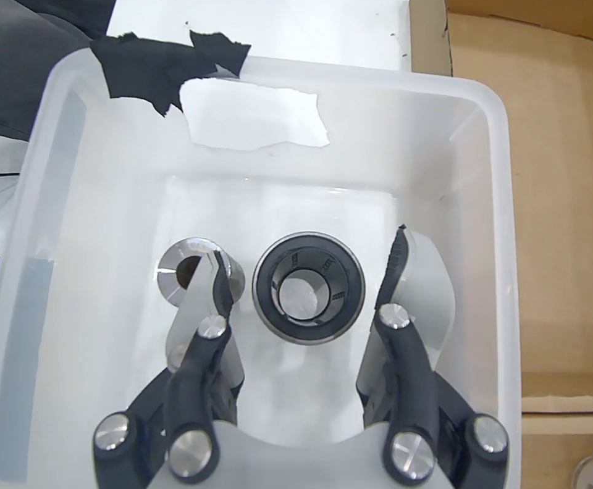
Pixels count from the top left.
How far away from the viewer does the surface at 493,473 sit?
58 mm.
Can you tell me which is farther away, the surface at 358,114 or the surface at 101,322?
The surface at 101,322.
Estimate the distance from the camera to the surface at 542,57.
241 mm.
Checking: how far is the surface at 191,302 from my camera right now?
102 mm.
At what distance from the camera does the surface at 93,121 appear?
145 mm.
